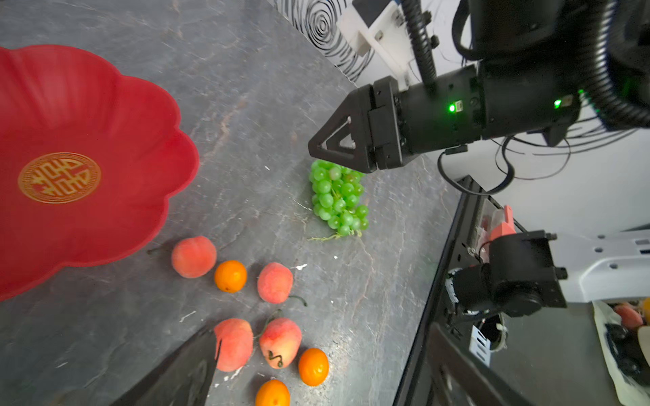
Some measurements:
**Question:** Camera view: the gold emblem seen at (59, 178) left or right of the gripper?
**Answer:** left

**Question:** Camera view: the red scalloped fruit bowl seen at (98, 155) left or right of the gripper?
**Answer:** left

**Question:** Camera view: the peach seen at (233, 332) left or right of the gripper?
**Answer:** left

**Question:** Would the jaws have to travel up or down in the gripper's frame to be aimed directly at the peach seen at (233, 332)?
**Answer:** down

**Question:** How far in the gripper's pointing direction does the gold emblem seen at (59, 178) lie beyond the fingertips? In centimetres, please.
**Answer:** 16.4

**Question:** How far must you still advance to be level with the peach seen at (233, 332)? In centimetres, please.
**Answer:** 7.9

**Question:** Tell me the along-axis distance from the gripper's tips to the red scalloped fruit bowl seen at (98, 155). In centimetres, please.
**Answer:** 19.7

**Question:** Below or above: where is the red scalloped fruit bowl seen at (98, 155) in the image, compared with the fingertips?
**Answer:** above

